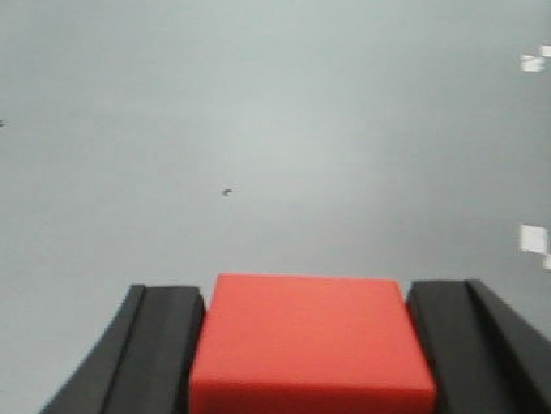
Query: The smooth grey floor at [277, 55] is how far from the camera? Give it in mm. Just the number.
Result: 1837
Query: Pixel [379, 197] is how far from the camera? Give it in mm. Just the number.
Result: 1429
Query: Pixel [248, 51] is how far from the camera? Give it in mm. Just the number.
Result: 1868
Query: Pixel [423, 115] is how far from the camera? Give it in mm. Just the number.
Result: 1614
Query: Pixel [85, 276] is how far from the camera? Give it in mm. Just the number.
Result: 1396
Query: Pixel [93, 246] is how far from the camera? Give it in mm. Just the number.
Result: 1450
